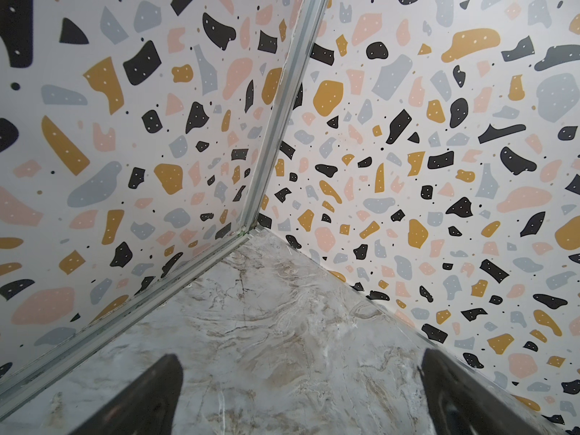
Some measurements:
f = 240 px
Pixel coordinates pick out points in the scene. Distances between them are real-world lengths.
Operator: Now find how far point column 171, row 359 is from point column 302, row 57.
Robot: 52 cm
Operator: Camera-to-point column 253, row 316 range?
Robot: 43 cm
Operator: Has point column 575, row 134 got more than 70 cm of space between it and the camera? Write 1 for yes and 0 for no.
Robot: 0
